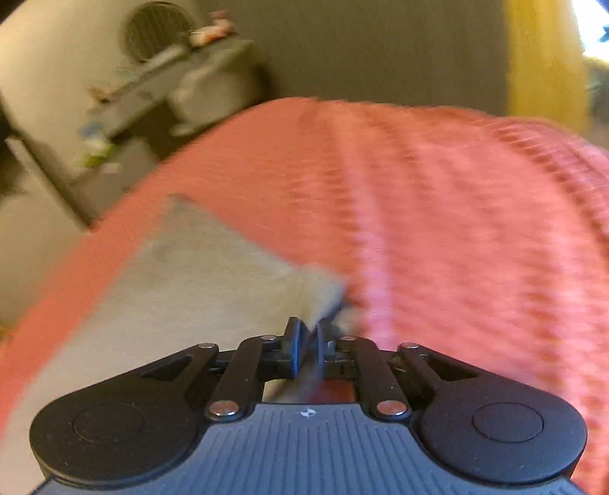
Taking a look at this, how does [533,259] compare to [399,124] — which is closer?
[533,259]

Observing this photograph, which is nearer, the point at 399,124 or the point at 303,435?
the point at 303,435

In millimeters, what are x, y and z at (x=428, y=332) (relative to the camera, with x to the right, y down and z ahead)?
(75, 46, 166)

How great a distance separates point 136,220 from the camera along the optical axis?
0.417 m

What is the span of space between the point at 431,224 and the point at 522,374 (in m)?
0.140

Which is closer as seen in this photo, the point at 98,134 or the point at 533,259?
the point at 533,259

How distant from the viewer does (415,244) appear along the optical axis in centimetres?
21.2

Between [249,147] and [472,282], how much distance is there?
398mm

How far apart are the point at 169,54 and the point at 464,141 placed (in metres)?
1.706

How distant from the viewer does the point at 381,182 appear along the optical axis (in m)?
0.272

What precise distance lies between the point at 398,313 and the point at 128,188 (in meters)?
1.585

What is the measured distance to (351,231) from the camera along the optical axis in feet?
0.785

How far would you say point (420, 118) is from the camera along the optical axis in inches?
14.06

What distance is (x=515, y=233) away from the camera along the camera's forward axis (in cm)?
18.7

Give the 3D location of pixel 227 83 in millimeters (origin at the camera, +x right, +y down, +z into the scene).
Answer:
(-414, -887, 1170)

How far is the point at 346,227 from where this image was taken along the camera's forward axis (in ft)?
0.805

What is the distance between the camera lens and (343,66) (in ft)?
3.572

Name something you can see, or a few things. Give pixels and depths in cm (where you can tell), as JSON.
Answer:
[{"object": "cluttered grey shelf", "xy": [126, 114], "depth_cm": 111.9}, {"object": "pants", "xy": [182, 274]}, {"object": "round vent", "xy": [152, 30]}, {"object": "pink cover", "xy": [456, 228], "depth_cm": 21.0}, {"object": "yellow curtain", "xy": [540, 57]}]
